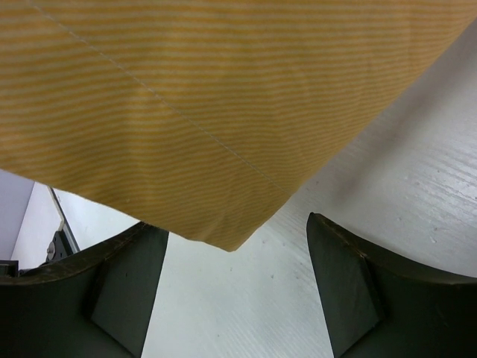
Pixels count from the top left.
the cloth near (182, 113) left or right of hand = left
